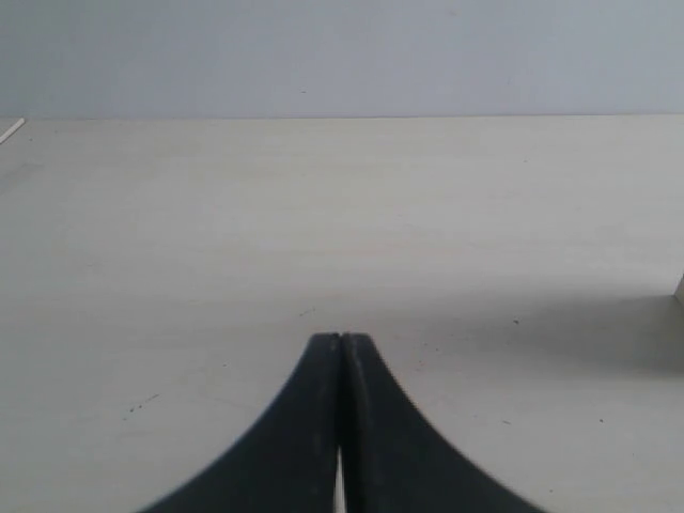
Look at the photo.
Input: How far is the surface at [107, 457] to the surface at [622, 451] in cm?
Output: 28.1cm.
Input: Tell me if the surface at [107, 457] is beyond 20cm from the camera. Return a boolean.
Output: True
Input: nearer the camera? the surface at [266, 188] or the surface at [621, 388]
Output: The surface at [621, 388].
Input: Camera distance of the surface at [457, 113] in cm?
Output: 65.5cm.
Input: What's the camera's distance to the surface at [624, 252] in cm?
Output: 43.6cm.
